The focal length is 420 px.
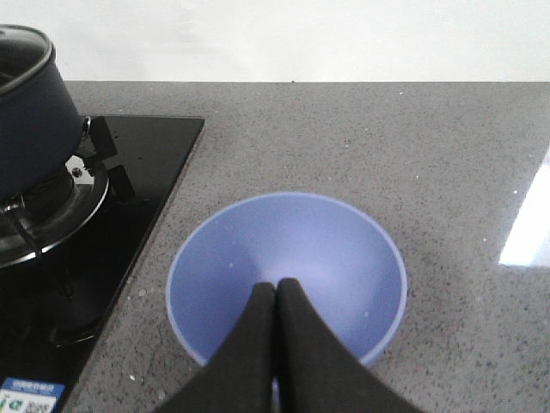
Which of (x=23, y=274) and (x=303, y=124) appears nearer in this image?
(x=23, y=274)

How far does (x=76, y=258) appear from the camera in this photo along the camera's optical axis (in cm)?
37.8

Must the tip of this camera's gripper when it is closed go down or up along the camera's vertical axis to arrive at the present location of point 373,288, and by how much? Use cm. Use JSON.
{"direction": "down", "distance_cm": 3.1}

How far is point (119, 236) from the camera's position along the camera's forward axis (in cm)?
39.6

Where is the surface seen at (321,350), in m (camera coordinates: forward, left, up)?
(0.078, -0.008, -0.028)

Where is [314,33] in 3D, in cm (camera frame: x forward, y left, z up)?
(55.2, -4.8, 21.5)

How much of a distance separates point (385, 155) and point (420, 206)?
85mm

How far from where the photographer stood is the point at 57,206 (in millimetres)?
409

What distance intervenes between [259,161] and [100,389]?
0.27 m

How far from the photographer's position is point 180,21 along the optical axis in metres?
0.56

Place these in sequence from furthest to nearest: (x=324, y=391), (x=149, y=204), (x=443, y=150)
(x=443, y=150), (x=149, y=204), (x=324, y=391)

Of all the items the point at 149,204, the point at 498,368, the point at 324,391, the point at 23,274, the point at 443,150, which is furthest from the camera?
the point at 443,150

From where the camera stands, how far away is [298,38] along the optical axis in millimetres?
559

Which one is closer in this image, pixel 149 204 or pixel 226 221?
pixel 226 221

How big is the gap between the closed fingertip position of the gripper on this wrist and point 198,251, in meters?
0.19

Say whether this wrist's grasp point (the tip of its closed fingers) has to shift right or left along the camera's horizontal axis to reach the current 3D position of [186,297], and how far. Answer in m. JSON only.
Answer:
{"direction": "left", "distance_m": 0.061}

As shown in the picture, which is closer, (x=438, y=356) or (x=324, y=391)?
(x=324, y=391)

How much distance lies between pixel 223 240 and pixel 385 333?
0.14 m

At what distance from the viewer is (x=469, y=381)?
0.28 metres

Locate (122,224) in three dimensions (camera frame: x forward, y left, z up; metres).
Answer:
(0.407, 0.150, -0.025)

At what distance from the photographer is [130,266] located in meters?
0.36

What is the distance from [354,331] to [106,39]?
52.4 cm

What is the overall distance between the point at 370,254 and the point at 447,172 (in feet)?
0.61

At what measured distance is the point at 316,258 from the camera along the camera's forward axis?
33.7cm

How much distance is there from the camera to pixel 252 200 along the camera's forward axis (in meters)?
0.32

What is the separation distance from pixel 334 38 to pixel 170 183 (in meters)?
0.29

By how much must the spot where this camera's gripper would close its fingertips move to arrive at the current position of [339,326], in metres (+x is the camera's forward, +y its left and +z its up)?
(0.187, -0.043, -0.061)
